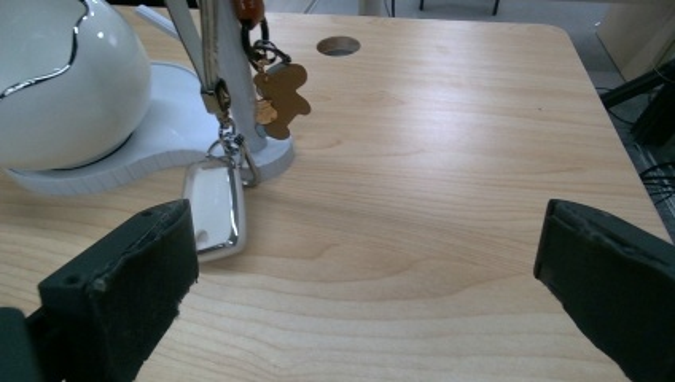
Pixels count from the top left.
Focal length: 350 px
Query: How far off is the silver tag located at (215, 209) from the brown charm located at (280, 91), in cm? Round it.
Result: Somewhere around 9 centimetres.
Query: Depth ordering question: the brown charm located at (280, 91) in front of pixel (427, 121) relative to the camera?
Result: Yes
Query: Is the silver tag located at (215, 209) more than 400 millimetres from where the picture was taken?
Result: No
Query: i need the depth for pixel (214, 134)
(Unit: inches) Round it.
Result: It's 11 inches away.
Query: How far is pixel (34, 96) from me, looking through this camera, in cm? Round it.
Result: Pixel (34, 96) sits about 19 centimetres away.
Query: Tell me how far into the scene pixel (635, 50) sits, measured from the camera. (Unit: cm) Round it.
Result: Pixel (635, 50) sits about 141 centimetres away.
